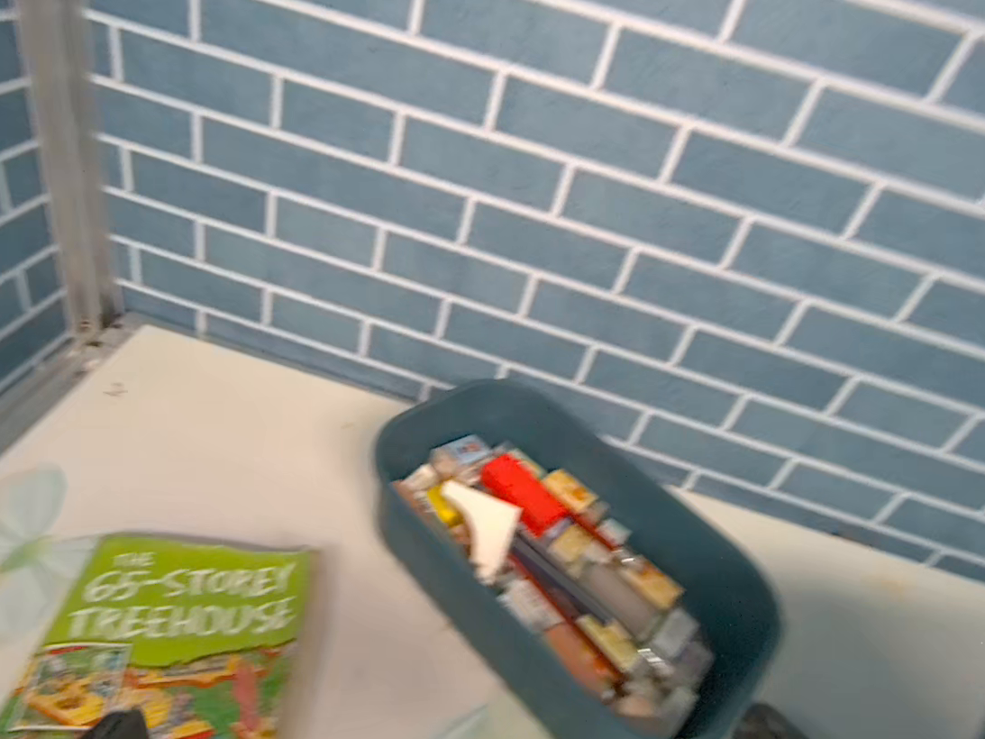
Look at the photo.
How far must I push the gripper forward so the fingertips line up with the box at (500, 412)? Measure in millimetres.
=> Around 352mm.
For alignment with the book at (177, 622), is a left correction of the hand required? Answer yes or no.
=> Yes.
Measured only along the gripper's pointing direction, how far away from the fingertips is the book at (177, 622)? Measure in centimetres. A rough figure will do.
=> Around 16cm.
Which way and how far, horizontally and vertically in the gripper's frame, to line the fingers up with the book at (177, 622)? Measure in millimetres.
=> Left 132mm, then down 156mm.
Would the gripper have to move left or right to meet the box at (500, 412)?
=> Right.
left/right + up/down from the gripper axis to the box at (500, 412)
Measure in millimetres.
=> Right 50mm, then down 153mm.
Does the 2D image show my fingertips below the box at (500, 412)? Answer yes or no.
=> Yes.
